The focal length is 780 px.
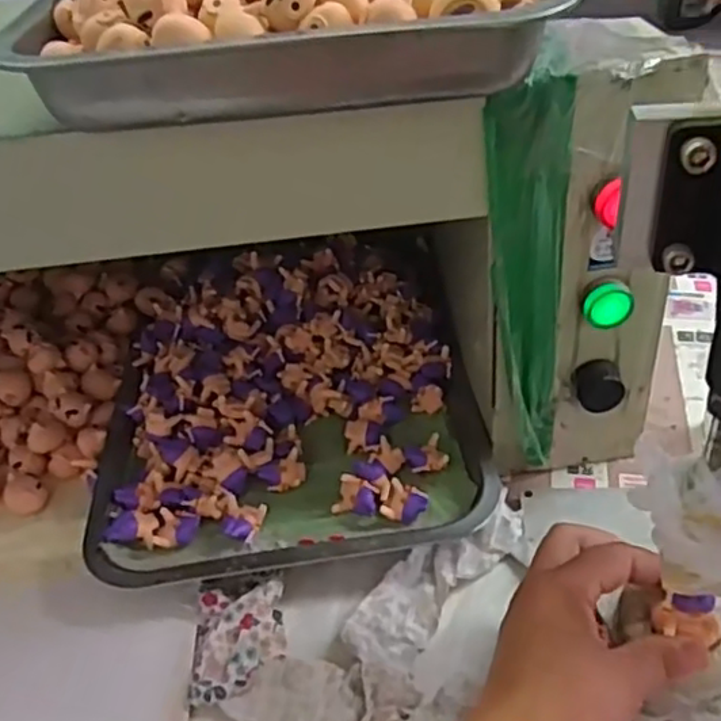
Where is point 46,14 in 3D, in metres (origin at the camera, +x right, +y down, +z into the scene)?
(-0.152, -0.168, 0.372)

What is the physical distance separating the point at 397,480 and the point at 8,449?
28.2 cm

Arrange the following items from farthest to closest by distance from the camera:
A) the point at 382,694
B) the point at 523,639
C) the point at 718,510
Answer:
the point at 382,694 → the point at 523,639 → the point at 718,510

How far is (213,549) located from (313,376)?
5.84 inches

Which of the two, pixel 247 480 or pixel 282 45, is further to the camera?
pixel 247 480

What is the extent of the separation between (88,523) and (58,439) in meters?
0.080

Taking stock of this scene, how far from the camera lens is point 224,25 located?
32.6cm

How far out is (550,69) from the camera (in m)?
0.368

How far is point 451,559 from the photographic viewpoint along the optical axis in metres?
0.492

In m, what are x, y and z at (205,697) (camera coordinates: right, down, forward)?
(-0.084, 0.182, 0.436)

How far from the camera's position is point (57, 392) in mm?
577

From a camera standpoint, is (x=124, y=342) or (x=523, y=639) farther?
(x=124, y=342)

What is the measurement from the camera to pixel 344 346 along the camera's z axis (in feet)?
1.984

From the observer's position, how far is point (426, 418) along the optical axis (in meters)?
0.574

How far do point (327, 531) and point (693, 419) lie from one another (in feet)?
0.905

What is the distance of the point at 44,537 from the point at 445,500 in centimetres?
26.4

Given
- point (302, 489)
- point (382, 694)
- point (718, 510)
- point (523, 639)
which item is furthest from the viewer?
point (302, 489)

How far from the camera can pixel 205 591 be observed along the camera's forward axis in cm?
47.6

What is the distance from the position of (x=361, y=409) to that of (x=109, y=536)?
18.7 centimetres

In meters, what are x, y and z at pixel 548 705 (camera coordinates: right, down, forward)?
(0.078, 0.144, 0.333)

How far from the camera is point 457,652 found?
457 millimetres

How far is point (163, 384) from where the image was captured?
0.581 m
